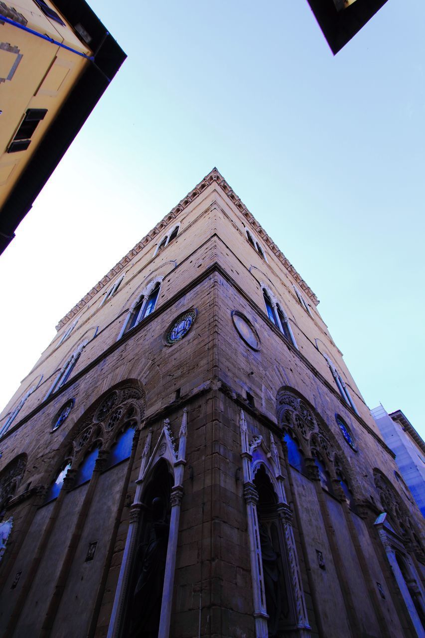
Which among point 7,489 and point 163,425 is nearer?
point 163,425

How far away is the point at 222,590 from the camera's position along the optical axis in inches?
146

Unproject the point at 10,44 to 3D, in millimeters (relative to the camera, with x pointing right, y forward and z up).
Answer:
(-3515, 6168, 4778)

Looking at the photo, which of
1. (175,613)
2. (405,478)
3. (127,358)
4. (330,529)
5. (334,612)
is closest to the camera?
(175,613)

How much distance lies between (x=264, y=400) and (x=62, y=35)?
9116 millimetres

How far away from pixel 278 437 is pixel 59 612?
14.7 feet

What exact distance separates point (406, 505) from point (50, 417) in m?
12.1

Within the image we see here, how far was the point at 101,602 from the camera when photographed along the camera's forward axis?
4.85 metres

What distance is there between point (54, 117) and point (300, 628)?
37.9ft

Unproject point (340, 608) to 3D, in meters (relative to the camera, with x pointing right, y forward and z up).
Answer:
(2.08, 5.77, -4.71)

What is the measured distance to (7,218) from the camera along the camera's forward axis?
9.51 m

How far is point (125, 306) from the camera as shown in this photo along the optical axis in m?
13.5

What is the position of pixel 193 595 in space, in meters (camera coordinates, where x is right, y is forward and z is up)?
(-0.21, 3.76, -2.94)

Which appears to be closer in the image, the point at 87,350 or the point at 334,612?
the point at 334,612

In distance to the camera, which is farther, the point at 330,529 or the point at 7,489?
the point at 7,489

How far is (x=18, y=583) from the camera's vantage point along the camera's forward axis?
22.0 ft

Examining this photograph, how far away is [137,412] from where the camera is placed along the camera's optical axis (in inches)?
288

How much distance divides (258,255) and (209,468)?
39.5 ft

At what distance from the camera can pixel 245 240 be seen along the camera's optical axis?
14.9 metres

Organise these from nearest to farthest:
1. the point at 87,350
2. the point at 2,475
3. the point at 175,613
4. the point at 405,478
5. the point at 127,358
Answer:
the point at 175,613 → the point at 127,358 → the point at 2,475 → the point at 87,350 → the point at 405,478

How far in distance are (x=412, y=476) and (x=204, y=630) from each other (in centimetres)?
2142

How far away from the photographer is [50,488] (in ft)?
27.7

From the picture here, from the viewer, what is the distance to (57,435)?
381 inches
